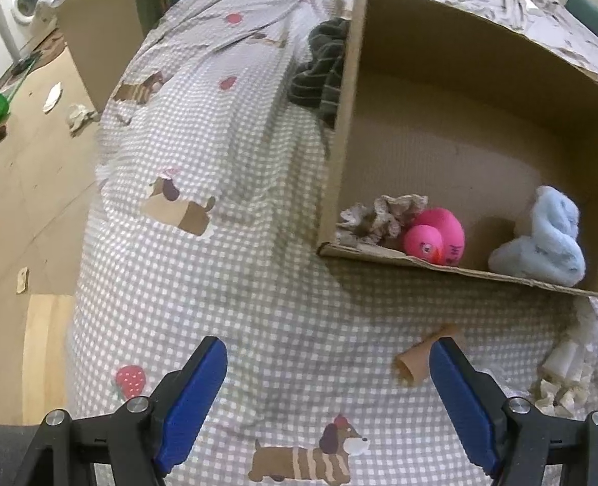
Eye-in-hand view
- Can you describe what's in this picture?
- A gripper with blue pads reaches over a checked cloth patterned with dachshunds and strawberries, where an open cardboard box holds a pink rubber duck, crumpled paper and a light blue cloth, with a cardboard tube lying nearby.
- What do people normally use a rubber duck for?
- It is a toy, usually for playing with in the bath.
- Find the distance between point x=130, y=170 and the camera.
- 27 cm
